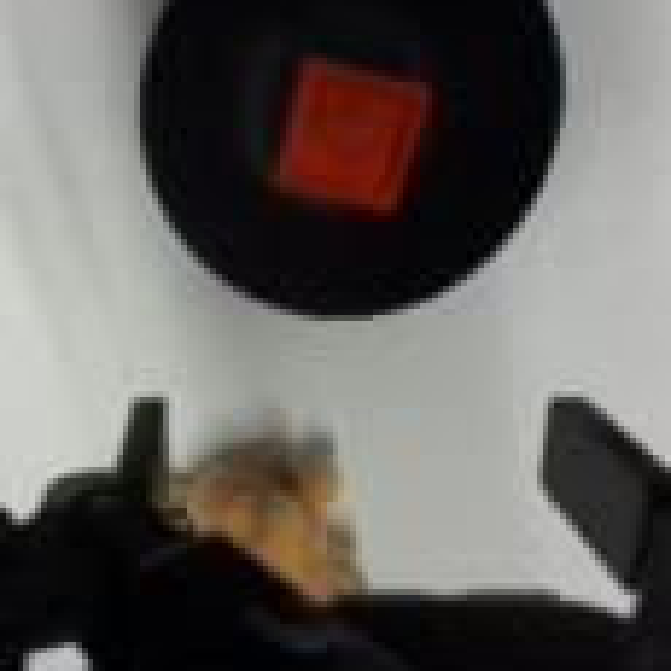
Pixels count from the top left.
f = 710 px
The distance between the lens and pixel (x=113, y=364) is 0.39 m.
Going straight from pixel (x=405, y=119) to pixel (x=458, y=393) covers 0.16 m.
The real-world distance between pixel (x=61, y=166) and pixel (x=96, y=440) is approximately 0.16 m.
